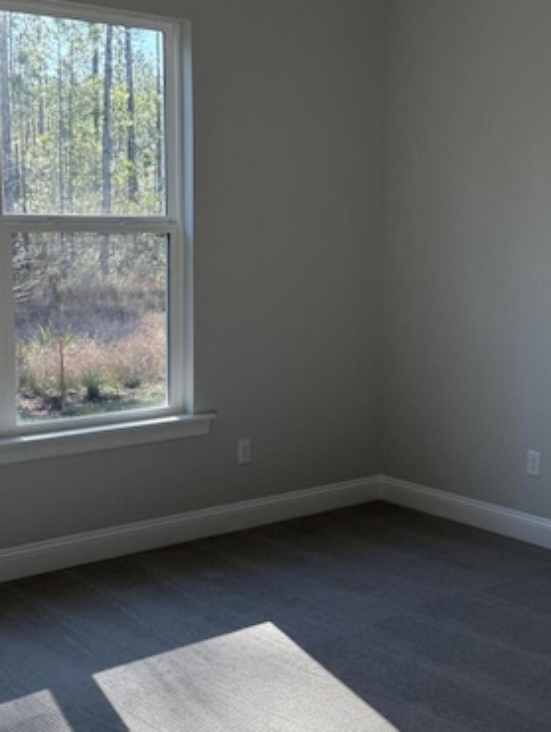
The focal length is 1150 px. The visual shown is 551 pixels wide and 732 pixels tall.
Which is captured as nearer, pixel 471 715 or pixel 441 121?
pixel 471 715

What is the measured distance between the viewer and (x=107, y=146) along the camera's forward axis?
4.51m

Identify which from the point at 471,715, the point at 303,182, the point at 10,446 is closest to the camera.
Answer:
the point at 471,715

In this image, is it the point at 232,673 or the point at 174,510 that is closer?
the point at 232,673

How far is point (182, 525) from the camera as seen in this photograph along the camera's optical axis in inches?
192

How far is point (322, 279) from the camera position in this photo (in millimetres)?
5210

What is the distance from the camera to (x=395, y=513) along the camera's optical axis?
5.33 m

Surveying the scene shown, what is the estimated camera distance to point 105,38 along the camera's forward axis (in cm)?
447

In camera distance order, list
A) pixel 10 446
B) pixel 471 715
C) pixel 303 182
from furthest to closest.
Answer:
pixel 303 182 → pixel 10 446 → pixel 471 715

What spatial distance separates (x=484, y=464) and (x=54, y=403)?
6.15 ft

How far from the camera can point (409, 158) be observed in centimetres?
525

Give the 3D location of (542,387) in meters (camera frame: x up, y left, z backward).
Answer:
(-0.09, -1.12, -4.73)

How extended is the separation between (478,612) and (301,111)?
230 centimetres

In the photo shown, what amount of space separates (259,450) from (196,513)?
41cm

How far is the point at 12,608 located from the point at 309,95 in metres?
2.48

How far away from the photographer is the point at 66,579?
4.40 meters

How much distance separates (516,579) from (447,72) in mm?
2224

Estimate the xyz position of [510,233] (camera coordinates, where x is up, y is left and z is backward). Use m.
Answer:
(0.56, -1.00, -4.81)

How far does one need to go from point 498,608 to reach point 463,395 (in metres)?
1.27

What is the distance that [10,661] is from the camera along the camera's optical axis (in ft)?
12.0

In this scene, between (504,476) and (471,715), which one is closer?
(471,715)

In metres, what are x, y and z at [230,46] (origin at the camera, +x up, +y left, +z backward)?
(1.31, 0.18, -4.75)

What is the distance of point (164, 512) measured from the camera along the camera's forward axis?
15.9ft
